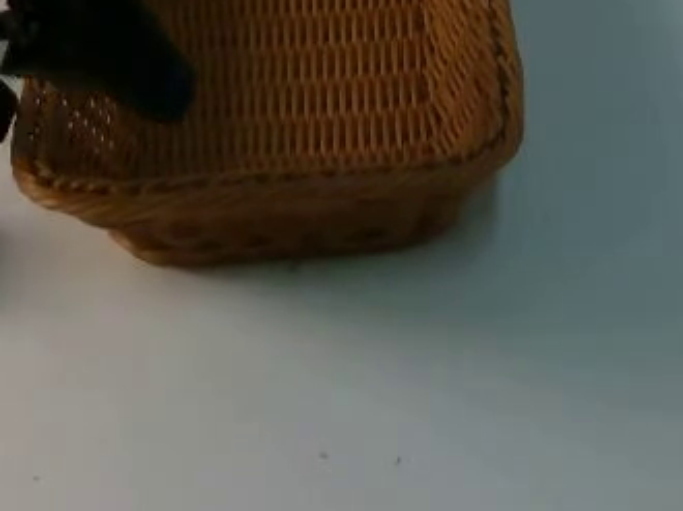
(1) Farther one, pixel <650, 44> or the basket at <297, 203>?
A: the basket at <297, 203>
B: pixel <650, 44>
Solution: B
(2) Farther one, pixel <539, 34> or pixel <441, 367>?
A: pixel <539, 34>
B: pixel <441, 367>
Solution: A
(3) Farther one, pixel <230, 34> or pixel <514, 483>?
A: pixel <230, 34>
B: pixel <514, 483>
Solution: A
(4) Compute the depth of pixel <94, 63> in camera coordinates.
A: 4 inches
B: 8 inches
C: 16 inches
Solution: C
